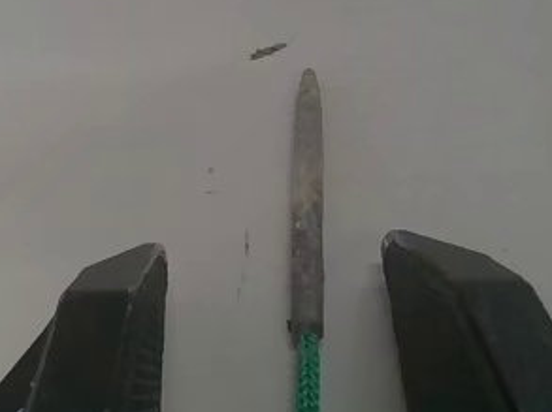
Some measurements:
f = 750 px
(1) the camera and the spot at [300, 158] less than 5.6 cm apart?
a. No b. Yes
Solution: a
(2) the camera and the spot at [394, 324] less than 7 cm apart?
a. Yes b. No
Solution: b
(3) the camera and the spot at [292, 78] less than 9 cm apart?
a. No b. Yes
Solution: a
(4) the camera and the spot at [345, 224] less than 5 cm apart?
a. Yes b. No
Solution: b
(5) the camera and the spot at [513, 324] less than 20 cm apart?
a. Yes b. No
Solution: a
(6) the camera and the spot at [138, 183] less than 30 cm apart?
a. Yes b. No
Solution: a
